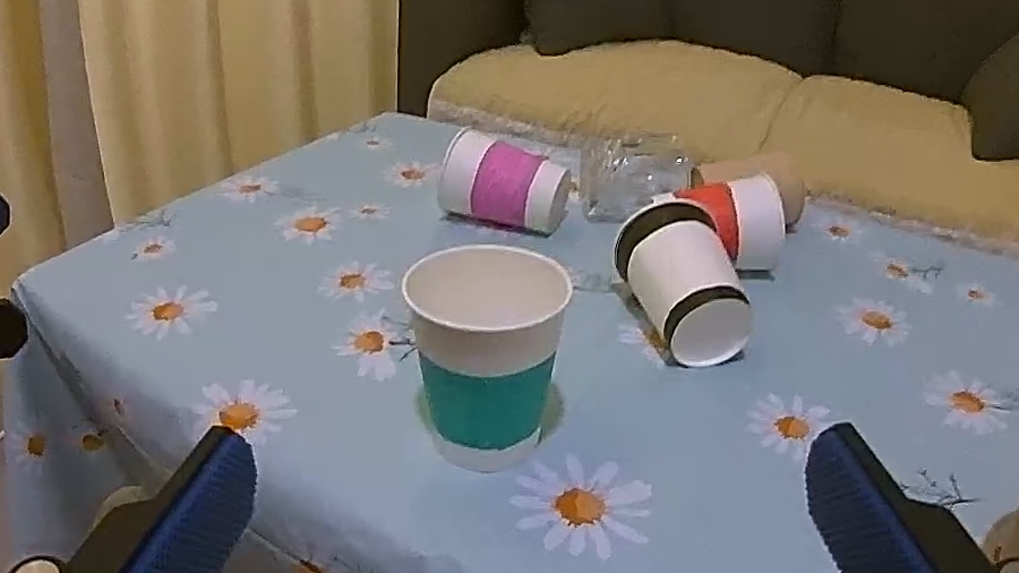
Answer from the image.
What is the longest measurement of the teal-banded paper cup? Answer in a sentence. Lengthwise, the teal-banded paper cup comes in at around 0.106 metres.
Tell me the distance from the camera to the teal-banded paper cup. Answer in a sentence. Along the camera's viewing axis, the teal-banded paper cup is 0.279 metres out.
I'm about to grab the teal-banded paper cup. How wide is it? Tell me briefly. Measured across, the teal-banded paper cup comes to 0.061 metres.
